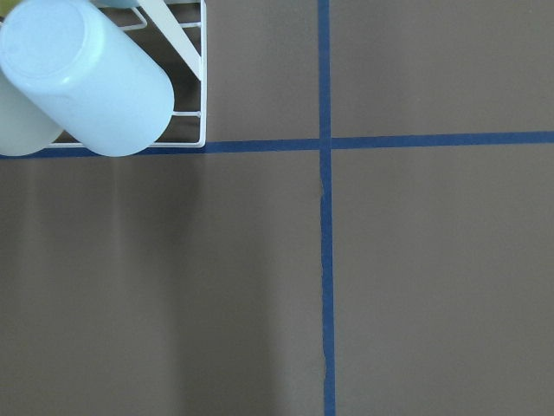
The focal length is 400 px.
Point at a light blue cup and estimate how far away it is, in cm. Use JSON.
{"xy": [66, 56], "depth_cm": 19.7}
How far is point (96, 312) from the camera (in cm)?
35.8
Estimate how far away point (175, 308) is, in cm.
35.3
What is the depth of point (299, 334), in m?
0.345
